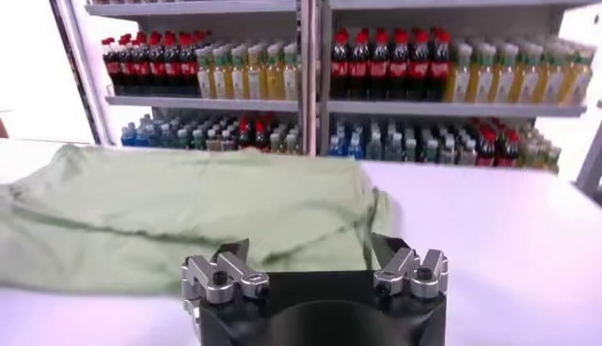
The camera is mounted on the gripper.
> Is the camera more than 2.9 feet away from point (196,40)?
yes
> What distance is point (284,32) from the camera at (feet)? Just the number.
4.6
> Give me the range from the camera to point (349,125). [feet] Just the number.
4.6
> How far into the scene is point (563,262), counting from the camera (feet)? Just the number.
1.0
